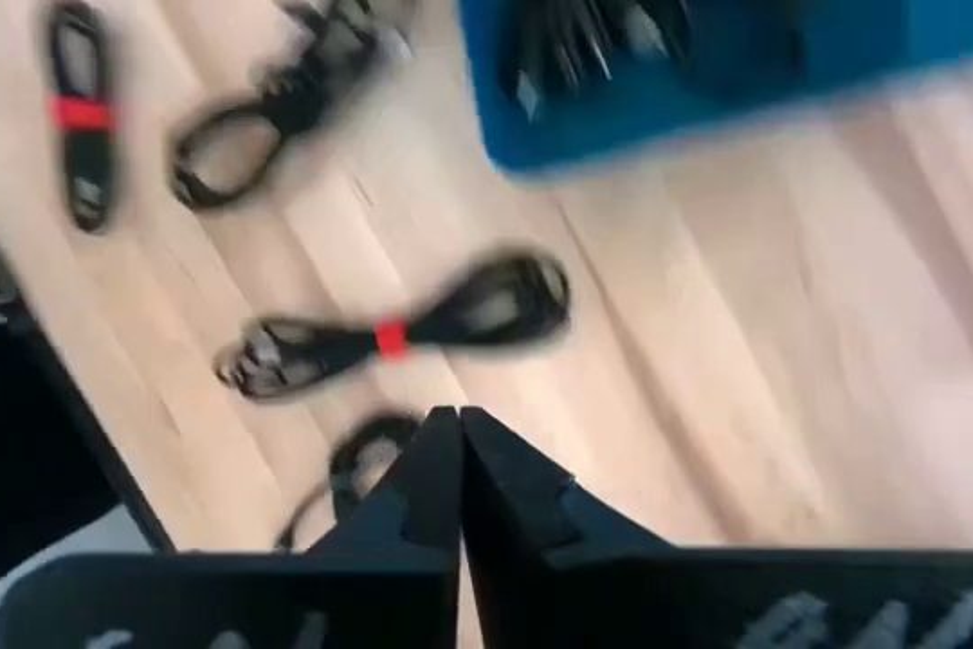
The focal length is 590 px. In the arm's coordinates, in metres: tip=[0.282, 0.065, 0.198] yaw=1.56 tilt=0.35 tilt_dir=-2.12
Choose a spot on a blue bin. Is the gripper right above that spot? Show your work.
Blue bin: at (869, 36)
Spot straight below the gripper: (545, 295)
Error right in the picture ~ 0.128 m
Error up in the picture ~ 0.114 m
Picture right, in the arm's axes = (cos(yaw), sin(yaw)) = (cos(1.56), sin(1.56)) = (0.011, 1.000)
Picture up, in the arm's axes = (-sin(yaw), cos(yaw)) = (-1.000, 0.011)
Move = error right * picture right + error up * picture up = 0.128 * (0.011, 1.000) + 0.114 * (-1.000, 0.011) = (-0.113, 0.129) m
Goal = tip + move = (0.282, 0.065) + (-0.113, 0.129) = (0.169, 0.194) m
Length of the move = sqrt((-0.113)**2 + 0.129**2) = 0.171 m
Lined up (within 0.02 m)? 0.171 >= 0.02, so no
